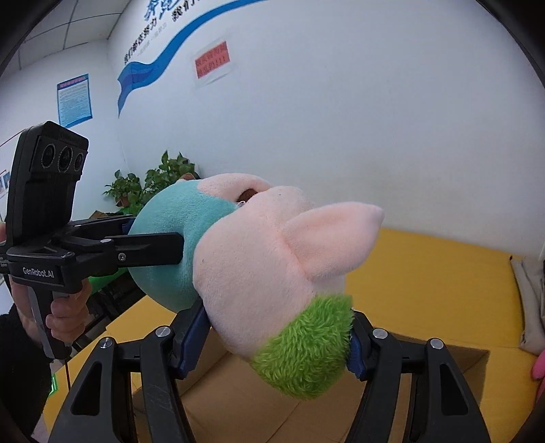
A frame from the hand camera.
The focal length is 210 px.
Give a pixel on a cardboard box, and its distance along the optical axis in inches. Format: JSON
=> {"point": [238, 392], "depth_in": 10.3}
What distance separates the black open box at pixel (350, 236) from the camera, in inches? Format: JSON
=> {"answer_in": null}
